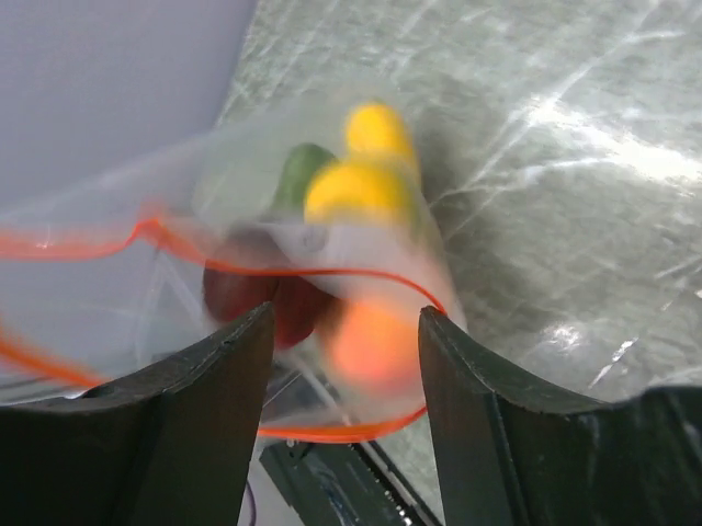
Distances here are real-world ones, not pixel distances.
A straight line from the point at (612, 331) to the point at (75, 361) would be 0.724m long.
The picture puts the point at (21, 96) at a depth of 0.433m.
Out of the point at (75, 361) and the point at (476, 113), closest to the camera is the point at (476, 113).
From the lens, the point at (504, 101) is about 0.307m away.
A string stretched from the point at (504, 101) to the point at (517, 351) would measure 0.178m.
The range from the camera to the point at (517, 351) is 0.303m.
The additional distance from the camera to the point at (273, 139), beyond the point at (612, 331), is 0.214m.
